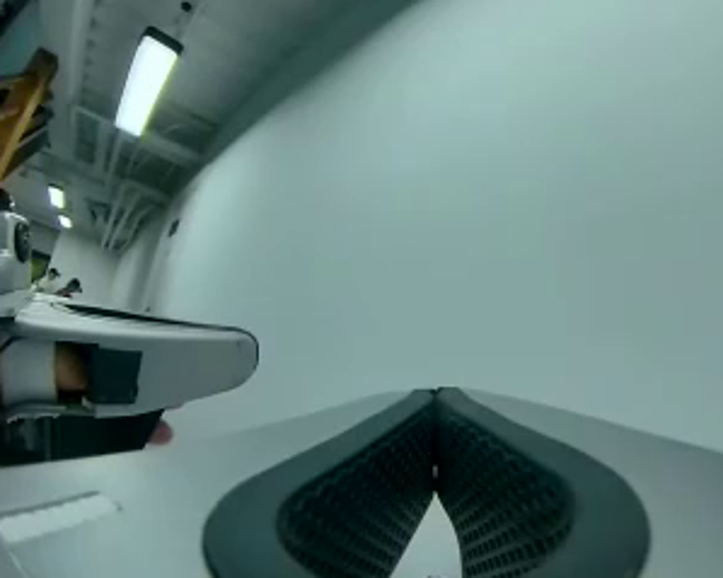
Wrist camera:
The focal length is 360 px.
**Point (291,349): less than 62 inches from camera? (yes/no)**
yes

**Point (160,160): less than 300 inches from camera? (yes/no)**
yes

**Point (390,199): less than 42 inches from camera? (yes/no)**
yes

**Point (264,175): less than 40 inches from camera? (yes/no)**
no

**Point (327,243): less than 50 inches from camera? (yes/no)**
yes

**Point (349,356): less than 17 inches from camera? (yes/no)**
no

